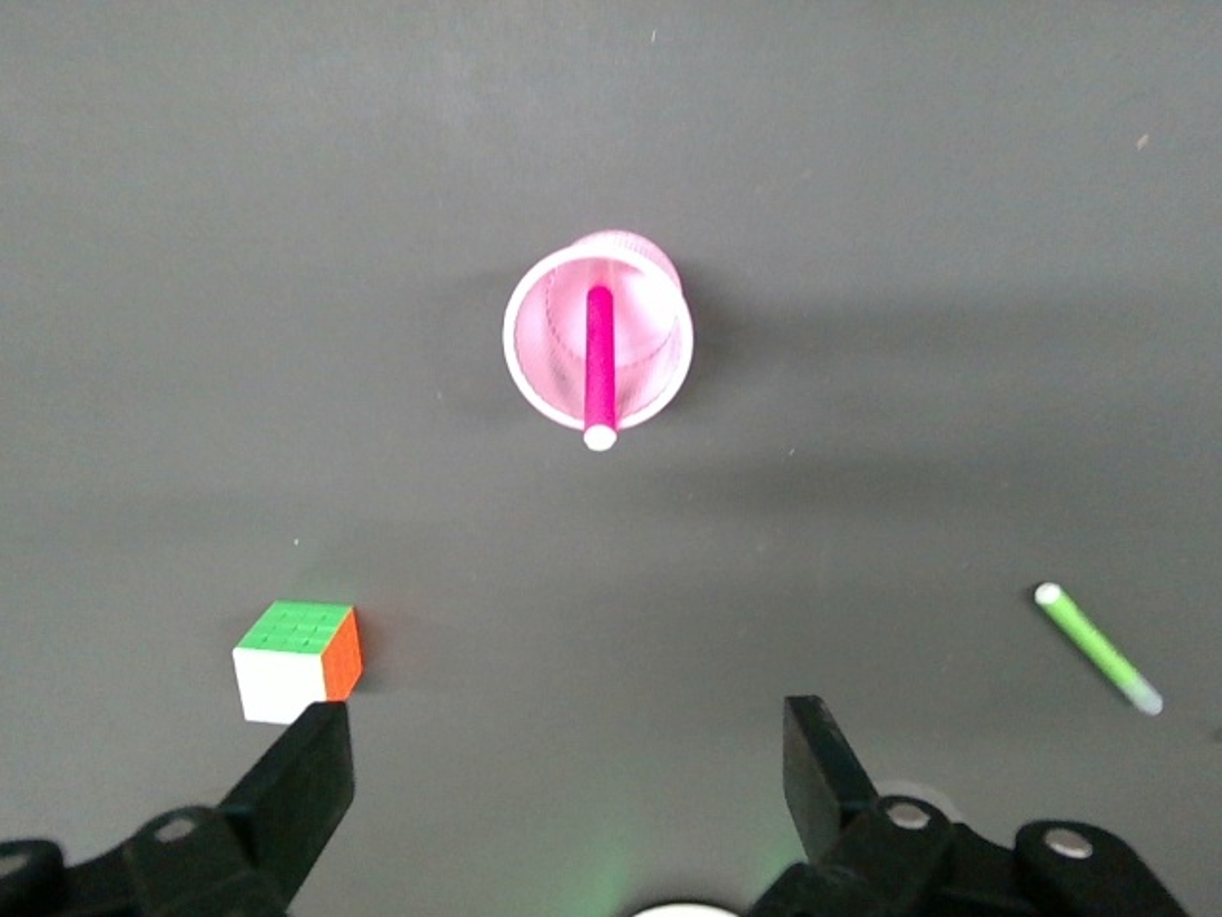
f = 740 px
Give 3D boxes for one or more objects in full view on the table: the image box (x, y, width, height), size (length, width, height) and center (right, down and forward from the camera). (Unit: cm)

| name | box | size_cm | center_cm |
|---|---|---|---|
| pink cup | [504, 231, 189, 220] | [8.9, 8.8, 11.2] | [-0.3, -7.0, 38.9] |

